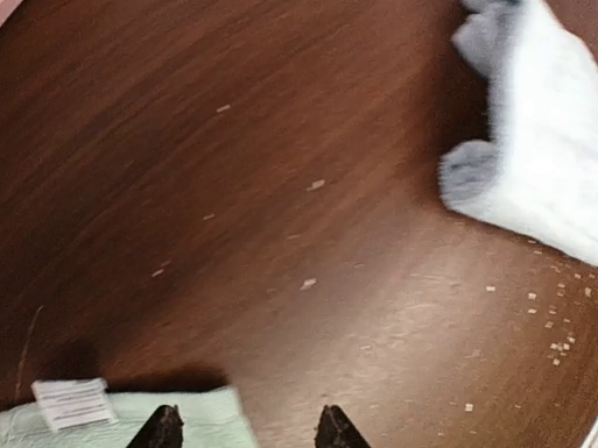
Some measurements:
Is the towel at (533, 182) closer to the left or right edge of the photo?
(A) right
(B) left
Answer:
(A)
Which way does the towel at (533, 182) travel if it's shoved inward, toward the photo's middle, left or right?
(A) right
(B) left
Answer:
(B)
